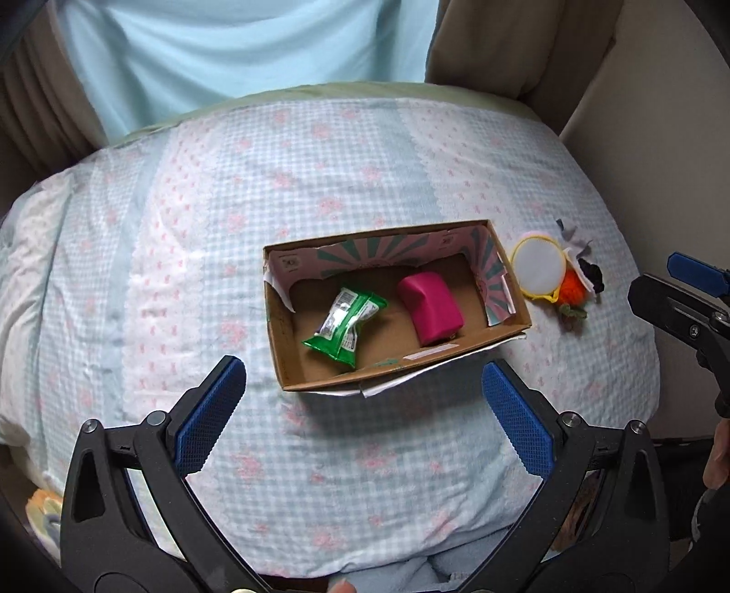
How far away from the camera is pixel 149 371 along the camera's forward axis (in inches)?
13.41

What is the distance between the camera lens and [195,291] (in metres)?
0.402

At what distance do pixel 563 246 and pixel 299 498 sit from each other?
665mm

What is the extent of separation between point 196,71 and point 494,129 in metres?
0.970

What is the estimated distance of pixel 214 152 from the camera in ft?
1.708

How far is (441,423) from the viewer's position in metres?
0.355

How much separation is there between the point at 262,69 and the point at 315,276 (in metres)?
0.818

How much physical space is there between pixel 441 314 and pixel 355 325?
0.117m

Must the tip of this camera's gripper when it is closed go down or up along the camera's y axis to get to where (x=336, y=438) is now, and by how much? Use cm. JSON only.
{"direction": "down", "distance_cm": 18.2}

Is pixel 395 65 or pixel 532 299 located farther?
pixel 395 65

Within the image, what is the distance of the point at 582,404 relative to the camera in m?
0.362

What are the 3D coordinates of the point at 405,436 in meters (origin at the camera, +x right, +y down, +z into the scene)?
(0.057, 0.219, 0.346)

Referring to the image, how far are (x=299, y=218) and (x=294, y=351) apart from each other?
0.747 ft

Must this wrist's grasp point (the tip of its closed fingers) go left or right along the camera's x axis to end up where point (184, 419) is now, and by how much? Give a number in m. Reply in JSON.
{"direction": "left", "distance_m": 0.056}

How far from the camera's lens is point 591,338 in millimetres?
412

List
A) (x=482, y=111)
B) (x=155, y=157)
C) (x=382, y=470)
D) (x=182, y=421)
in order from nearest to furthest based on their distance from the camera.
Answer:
(x=182, y=421), (x=382, y=470), (x=155, y=157), (x=482, y=111)

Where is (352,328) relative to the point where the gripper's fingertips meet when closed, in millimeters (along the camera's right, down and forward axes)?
(-17, 30, 233)

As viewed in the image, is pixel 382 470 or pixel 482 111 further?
pixel 482 111

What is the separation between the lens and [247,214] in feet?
1.519

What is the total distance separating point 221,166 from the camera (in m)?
0.504

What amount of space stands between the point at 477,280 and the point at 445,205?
0.530 ft

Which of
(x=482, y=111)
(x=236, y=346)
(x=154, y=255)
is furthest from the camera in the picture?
(x=482, y=111)

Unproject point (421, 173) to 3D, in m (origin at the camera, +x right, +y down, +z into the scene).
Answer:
(0.113, -0.210, 0.526)

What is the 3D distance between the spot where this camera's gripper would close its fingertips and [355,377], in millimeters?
165

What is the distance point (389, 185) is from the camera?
50.5 centimetres

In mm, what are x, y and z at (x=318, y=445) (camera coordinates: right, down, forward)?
(-64, 227, 331)
